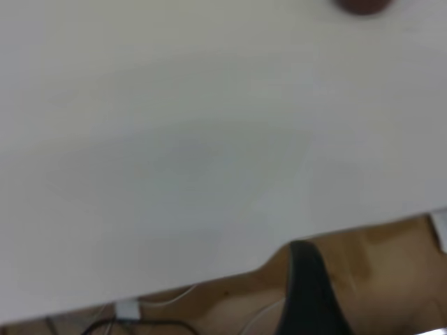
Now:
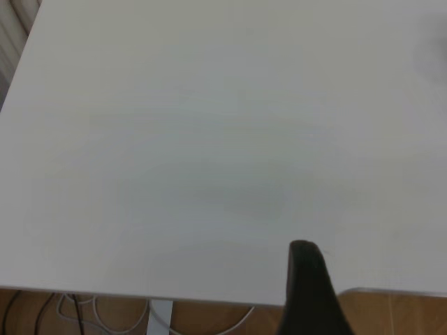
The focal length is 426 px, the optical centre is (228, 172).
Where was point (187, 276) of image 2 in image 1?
[126, 278]
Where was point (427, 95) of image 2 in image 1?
[309, 36]
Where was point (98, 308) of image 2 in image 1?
hidden
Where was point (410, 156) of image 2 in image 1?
[306, 102]
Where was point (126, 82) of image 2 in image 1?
[2, 94]
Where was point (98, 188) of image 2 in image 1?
[7, 217]
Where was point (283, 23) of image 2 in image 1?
out of view
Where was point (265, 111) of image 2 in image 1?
[160, 90]
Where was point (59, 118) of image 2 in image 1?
out of view
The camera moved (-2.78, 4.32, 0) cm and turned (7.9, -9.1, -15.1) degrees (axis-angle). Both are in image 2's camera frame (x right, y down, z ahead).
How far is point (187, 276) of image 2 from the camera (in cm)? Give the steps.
In image 1: (126, 278)
Lens distortion: small
With the camera's turn undone = (126, 278) rotated by (-7.9, 9.1, 15.1) degrees = (160, 316)
Parallax in y = 316 - 276 = 40 px
Pixels from centre = 316 - 172 = 144 px
Depth = (focal length × move down - pixels from centre × move ahead) / parallax = (426 × 4.32 - 144 × 0) / 40 = (1840.32 - 0) / 40 = 1840.32 / 40 = 46.0 cm
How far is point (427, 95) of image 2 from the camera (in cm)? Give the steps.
In image 1: (309, 36)
Lens distortion: small
With the camera's turn undone = (309, 36) rotated by (-7.9, 9.1, 15.1) degrees = (404, 128)
Parallax in y = 128 - 95 = 33 px
Pixels from centre = 128 - 172 = -44 px
Depth = (focal length × move down - pixels from centre × move ahead) / parallax = (426 × 4.32 - (-44) × 0) / 33 = (1840.32 - 0) / 33 = 1840.32 / 33 = 55.8 cm
